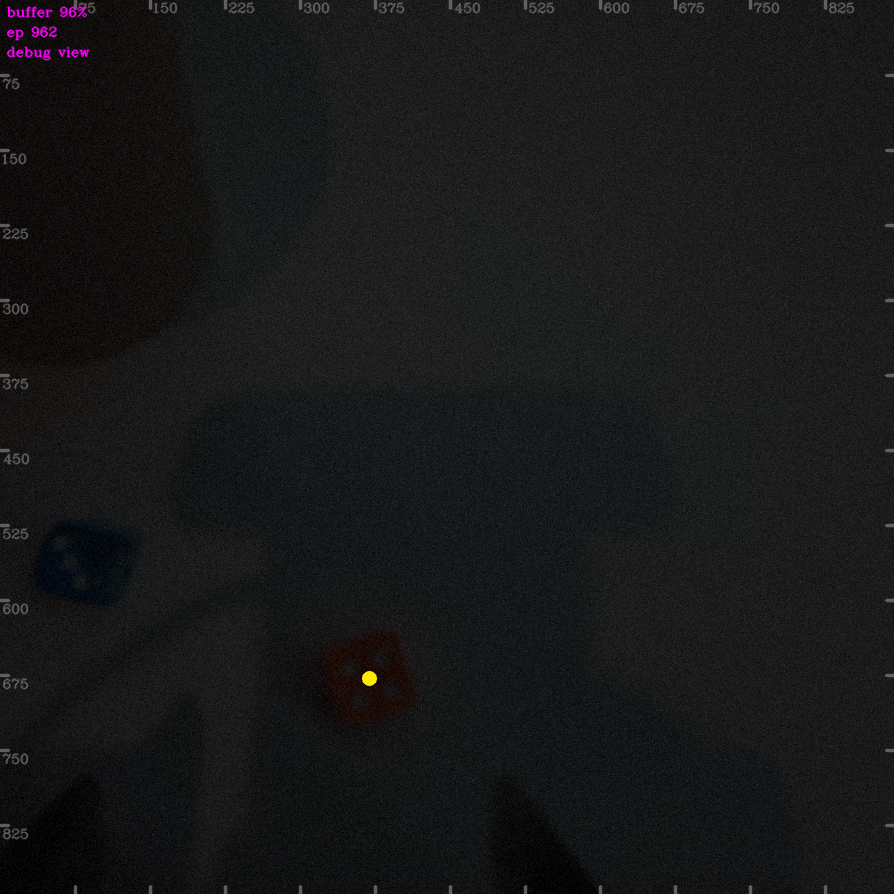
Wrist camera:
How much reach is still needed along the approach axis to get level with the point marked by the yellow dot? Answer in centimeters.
3.1 cm
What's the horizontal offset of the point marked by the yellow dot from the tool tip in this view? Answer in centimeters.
right 0.7 cm
